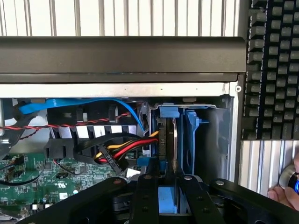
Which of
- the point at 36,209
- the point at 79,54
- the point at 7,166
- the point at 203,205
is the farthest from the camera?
the point at 36,209

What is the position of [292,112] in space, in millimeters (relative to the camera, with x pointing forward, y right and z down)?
(297, 233, -4)

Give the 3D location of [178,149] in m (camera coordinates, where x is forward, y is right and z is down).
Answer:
(0.212, 0.034, 0.041)

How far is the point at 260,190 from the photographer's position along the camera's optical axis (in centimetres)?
35.0

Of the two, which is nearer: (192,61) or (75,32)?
(192,61)

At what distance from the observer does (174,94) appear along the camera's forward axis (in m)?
0.145

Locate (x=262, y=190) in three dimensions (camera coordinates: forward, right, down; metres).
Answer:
(0.350, 0.217, 0.147)

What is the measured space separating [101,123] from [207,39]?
141 millimetres

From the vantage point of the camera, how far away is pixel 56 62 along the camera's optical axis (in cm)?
13.9

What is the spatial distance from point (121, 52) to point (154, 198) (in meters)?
0.105

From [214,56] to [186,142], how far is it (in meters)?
0.101

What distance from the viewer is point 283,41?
279mm

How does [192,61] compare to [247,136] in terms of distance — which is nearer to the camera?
[192,61]

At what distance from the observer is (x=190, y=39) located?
0.477 feet

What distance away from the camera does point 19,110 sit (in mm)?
168

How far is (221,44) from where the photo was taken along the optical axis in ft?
0.472

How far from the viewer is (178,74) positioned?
5.63 inches

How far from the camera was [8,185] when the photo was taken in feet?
0.952

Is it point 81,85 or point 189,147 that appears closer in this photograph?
point 81,85

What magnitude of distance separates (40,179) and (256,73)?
39.5cm

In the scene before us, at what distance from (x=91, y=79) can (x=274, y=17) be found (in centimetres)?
29.6

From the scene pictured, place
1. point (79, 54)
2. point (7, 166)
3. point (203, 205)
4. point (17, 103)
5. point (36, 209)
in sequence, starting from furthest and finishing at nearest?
point (36, 209), point (7, 166), point (17, 103), point (79, 54), point (203, 205)

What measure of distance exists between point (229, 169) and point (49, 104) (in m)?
0.164
